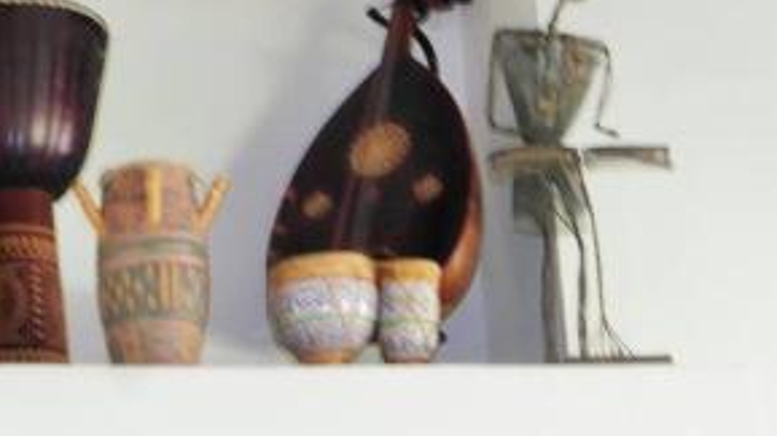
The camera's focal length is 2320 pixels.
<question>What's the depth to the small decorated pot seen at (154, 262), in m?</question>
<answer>About 3.66 metres.</answer>
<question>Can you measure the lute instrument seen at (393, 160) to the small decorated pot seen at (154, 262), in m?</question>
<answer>Approximately 0.71 metres.</answer>
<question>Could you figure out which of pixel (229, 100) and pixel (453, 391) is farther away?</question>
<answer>Pixel (229, 100) is the farther one.</answer>
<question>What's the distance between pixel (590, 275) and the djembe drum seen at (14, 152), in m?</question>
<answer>Around 1.07 metres, point to point.</answer>
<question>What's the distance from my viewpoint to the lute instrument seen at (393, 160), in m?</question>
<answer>Roughly 4.18 metres.</answer>
